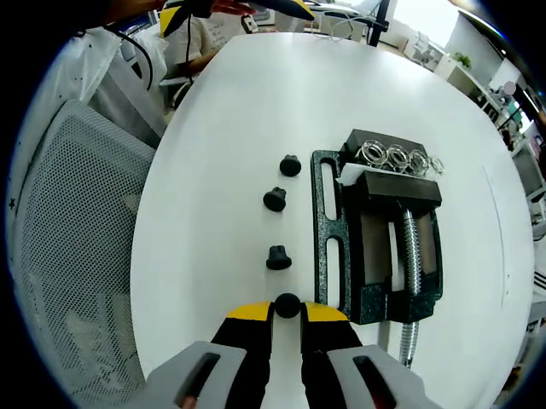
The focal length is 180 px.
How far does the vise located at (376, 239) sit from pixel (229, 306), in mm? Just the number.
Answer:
122
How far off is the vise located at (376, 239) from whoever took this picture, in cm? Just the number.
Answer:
11.6
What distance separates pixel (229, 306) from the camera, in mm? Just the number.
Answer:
127
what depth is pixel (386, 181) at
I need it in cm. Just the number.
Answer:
10.9
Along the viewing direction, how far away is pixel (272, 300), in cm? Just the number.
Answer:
12.9
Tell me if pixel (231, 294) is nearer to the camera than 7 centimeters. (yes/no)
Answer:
no
